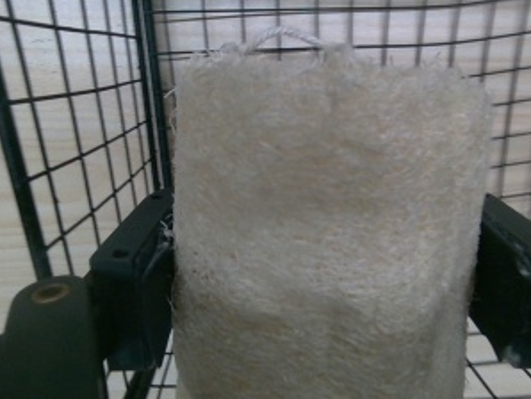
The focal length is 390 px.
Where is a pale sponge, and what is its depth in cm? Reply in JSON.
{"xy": [332, 145], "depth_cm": 6.1}
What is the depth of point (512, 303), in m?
0.071
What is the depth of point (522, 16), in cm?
14.0
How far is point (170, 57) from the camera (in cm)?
13.7
